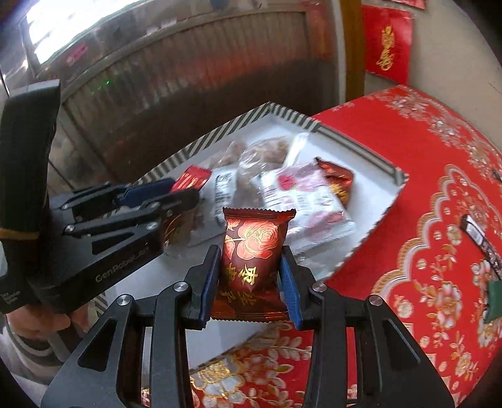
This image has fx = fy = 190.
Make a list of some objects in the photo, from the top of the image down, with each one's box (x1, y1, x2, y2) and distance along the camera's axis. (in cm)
- white tray: [115, 102, 408, 368]; 17.9 cm
- clear plastic snack packet: [238, 132, 308, 183]; 19.1 cm
- clear plastic snack packet: [200, 140, 246, 169]; 21.8 cm
- dark brown wrapper: [315, 157, 354, 207]; 16.1 cm
- clear plastic snack packet: [260, 164, 356, 254]; 13.1 cm
- clear plastic snack packet: [188, 165, 237, 246]; 18.7 cm
- dark brown wrapper: [211, 285, 289, 322]; 9.4 cm

